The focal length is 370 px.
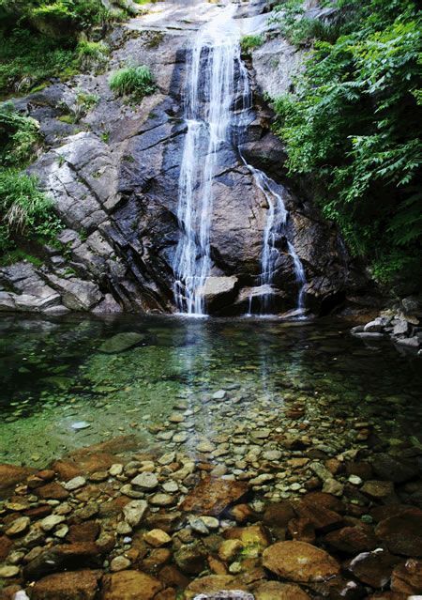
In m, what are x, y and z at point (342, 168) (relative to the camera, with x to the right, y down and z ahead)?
(2.46, -2.45, 6.94)

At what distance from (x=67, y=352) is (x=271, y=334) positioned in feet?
13.0

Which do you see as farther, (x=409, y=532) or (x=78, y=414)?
(x=78, y=414)

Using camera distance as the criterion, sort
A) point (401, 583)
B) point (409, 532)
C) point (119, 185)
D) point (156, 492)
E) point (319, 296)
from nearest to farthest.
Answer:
point (401, 583), point (409, 532), point (156, 492), point (319, 296), point (119, 185)

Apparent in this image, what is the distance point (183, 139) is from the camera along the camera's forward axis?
12.1 m

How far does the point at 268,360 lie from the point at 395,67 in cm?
460

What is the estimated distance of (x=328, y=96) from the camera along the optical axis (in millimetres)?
6566

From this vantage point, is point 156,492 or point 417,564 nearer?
point 417,564

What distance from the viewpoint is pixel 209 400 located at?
445cm

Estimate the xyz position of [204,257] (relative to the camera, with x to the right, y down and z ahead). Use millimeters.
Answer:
(-174, -1207, 10617)

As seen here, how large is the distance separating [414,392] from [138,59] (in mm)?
15488

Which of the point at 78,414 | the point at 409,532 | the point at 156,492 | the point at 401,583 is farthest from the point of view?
the point at 78,414

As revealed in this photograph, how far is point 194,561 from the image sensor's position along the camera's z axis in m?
2.14

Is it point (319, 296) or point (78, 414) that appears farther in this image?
point (319, 296)

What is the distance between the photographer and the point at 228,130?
12172 millimetres

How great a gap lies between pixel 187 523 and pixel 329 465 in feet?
4.30

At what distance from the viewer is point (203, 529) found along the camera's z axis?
240cm

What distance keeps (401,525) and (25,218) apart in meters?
12.4

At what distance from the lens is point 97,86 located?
14.5 meters

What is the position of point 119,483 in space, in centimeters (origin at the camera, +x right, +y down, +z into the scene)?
(-71, 142, 288)

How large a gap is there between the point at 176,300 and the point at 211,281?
1.18 meters

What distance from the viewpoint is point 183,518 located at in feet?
8.19

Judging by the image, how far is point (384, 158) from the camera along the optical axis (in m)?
5.68
